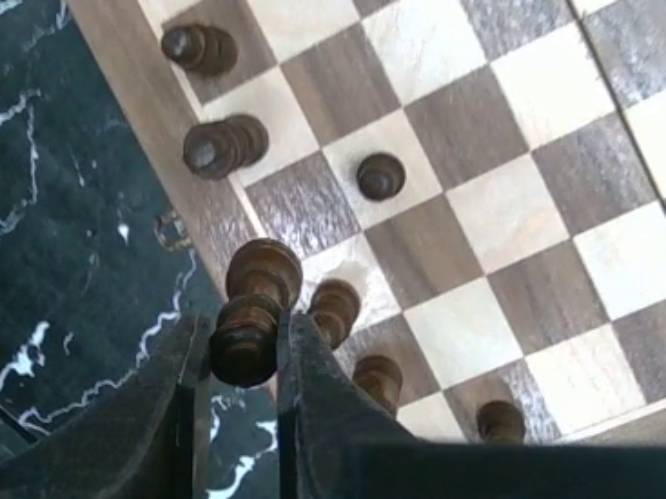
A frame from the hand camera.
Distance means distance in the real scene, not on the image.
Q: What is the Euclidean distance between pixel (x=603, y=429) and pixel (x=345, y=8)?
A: 16.1 centimetres
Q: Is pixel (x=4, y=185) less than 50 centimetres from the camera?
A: Yes
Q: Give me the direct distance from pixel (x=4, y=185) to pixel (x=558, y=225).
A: 20.7 centimetres
